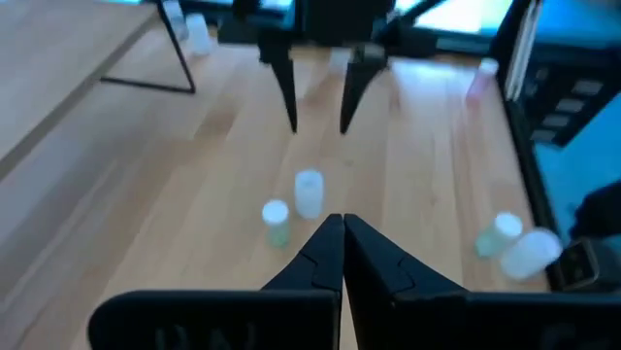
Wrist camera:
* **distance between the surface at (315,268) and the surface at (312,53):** 24 in
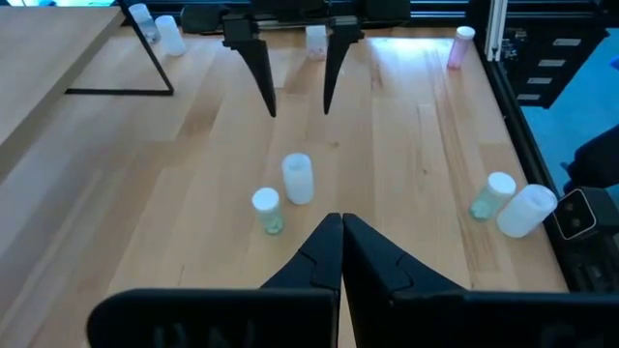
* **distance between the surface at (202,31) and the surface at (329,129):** 9 in
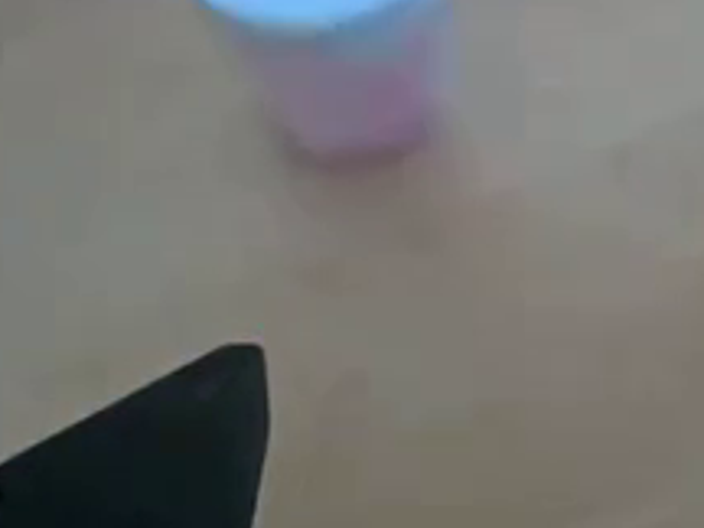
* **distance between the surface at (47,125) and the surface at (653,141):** 3 in
